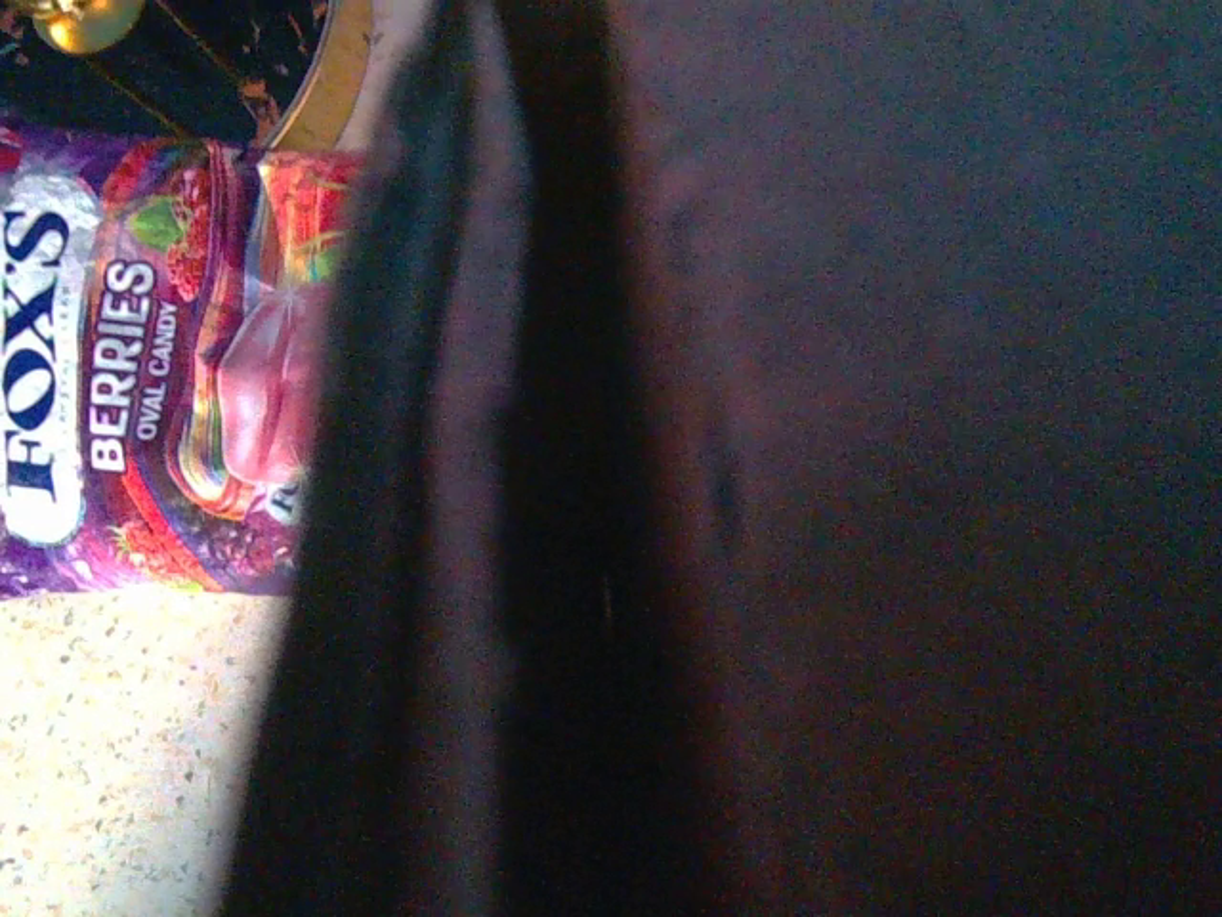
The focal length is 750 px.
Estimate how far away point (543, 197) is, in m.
0.220
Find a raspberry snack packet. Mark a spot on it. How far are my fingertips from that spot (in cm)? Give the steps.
Where the fingertips would meet: at (621, 730), depth ≈ 9.3 cm
Raspberry snack packet: at (167, 266), depth ≈ 18.8 cm
Ahead = object depth − fingertip depth = 18.8 − 9.3 = 9.5 cm
Right of the fingertips ≈ -11.5 cm
Down from the fingertips ≈ -8.3 cm
Distance = √(ahead² + right² + down²) = √(9.5² + (-11.5)² + (-8.3)²) = 17.1 cm
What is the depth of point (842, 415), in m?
0.203
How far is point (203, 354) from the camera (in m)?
0.181
